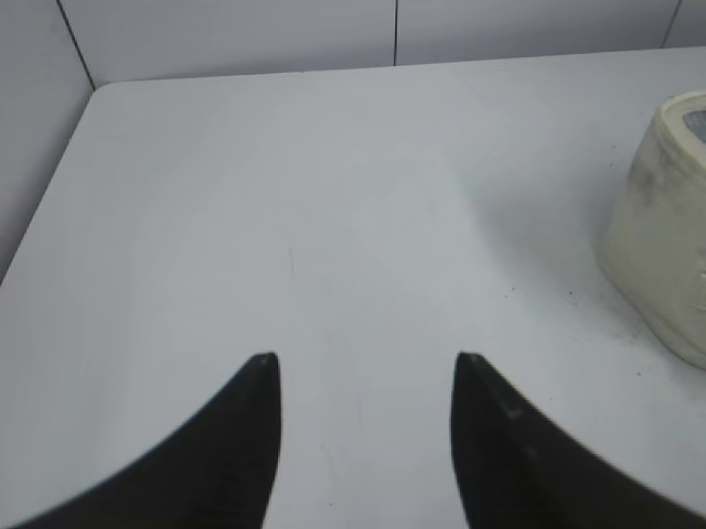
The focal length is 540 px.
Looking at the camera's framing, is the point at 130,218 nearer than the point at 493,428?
No

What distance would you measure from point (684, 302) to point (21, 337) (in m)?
0.492

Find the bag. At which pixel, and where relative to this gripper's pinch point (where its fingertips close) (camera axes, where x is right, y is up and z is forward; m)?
(662, 244), offset (0.211, 0.037, 0.259)

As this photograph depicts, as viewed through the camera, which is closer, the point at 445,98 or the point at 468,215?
the point at 468,215

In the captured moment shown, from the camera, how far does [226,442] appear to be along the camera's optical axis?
8.1 cm

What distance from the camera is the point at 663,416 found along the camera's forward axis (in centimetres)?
37.3

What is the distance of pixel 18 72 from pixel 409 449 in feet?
1.775

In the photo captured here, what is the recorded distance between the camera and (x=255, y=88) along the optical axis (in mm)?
680

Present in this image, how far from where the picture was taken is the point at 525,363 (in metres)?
0.403

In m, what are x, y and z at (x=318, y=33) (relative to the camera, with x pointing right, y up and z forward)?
(-0.046, 0.282, 0.721)

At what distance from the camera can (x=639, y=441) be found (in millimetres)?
361

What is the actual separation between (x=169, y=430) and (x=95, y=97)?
476 mm

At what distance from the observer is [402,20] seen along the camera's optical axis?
722mm

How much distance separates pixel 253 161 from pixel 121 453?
0.316 metres

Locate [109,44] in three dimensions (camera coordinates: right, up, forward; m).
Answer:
(-0.311, 0.258, 0.699)

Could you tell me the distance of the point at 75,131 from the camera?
629mm

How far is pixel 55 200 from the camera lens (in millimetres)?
546

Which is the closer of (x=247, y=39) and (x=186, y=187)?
(x=186, y=187)
